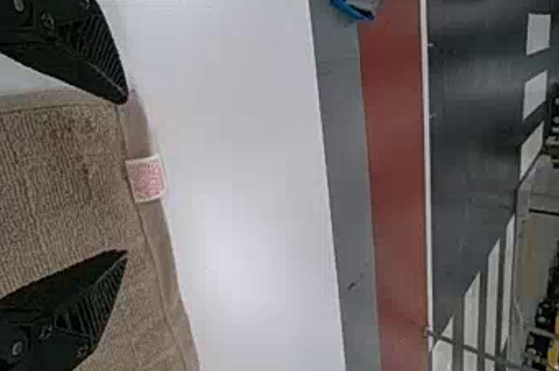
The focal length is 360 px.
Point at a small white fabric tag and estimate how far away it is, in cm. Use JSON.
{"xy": [145, 178], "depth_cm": 21.6}
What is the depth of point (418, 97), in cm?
247.4
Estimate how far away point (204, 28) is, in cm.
24.8
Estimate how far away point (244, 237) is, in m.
0.29
